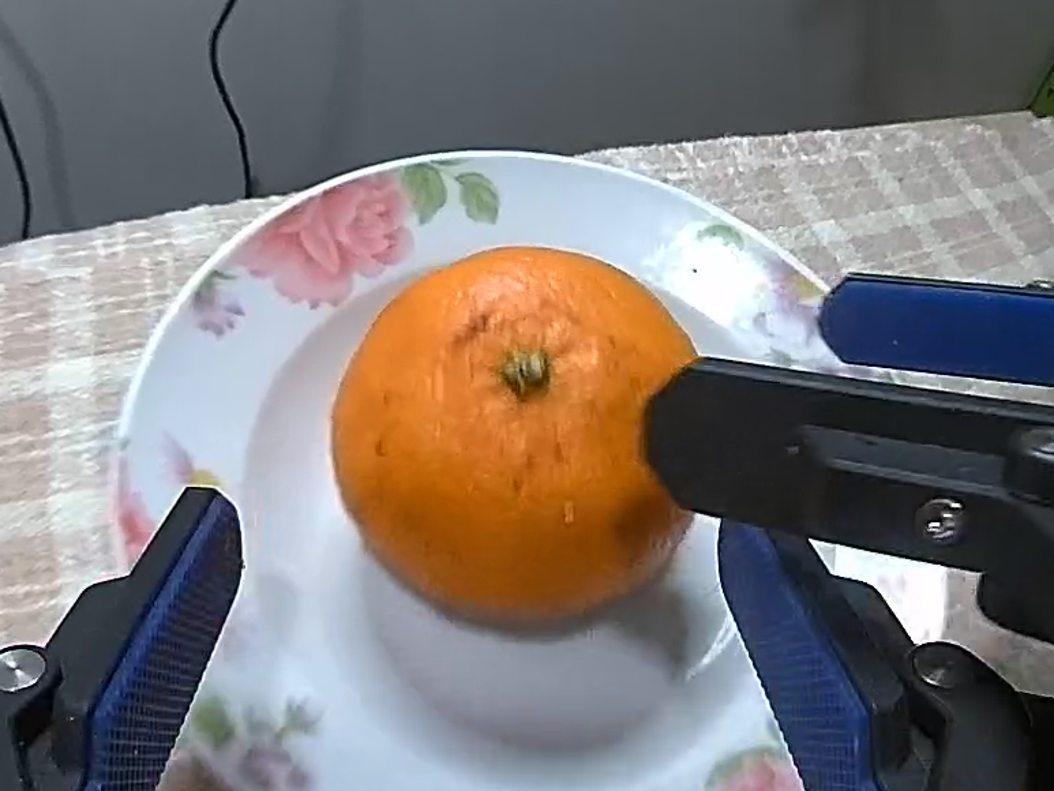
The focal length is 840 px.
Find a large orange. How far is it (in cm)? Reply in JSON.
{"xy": [499, 484], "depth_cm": 13.1}
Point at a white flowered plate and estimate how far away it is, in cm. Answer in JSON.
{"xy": [582, 773], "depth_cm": 13.9}
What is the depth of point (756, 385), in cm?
9.0
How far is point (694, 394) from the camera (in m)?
0.096
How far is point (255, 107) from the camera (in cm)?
42.3
